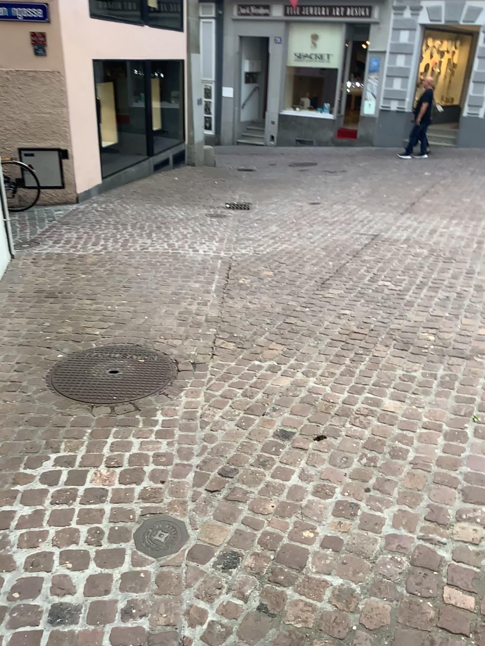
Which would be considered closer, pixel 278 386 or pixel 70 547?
pixel 70 547

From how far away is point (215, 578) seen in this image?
1790 millimetres

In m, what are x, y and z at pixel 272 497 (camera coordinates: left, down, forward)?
(-0.13, 0.72, 2.14)

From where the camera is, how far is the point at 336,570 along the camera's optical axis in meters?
1.79

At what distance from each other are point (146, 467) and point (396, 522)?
1056mm

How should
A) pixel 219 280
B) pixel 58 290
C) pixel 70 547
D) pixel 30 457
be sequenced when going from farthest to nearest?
pixel 219 280 → pixel 58 290 → pixel 30 457 → pixel 70 547

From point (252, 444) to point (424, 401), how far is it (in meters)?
0.93

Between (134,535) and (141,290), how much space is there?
2.75 metres

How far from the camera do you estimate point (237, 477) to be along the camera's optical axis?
2275 millimetres

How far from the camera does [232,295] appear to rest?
441 centimetres

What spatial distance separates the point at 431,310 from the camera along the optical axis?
3.93 metres

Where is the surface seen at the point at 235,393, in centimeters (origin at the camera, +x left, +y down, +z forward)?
(4, 43, 294)

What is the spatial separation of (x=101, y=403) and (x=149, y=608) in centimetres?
130

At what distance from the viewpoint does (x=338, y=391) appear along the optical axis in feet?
9.53

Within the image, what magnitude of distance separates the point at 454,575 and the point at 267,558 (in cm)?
61

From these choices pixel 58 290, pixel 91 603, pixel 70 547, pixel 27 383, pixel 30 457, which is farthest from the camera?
pixel 58 290

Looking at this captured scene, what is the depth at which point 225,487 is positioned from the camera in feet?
7.27

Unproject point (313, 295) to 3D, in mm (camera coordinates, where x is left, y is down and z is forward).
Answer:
(-581, -168, 4355)

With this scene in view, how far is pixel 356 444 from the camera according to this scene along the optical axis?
8.03 ft

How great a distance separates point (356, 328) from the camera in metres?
3.69

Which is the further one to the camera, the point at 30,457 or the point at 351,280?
the point at 351,280

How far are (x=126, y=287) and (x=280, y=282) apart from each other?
4.32 feet
